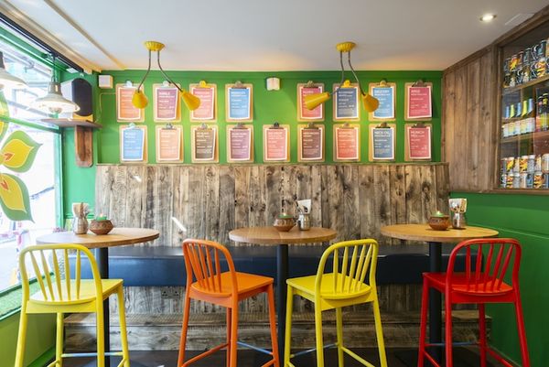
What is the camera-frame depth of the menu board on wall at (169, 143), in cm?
333.6
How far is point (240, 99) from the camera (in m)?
3.350
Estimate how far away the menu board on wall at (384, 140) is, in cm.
337.5
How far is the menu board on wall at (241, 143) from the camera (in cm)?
335.9
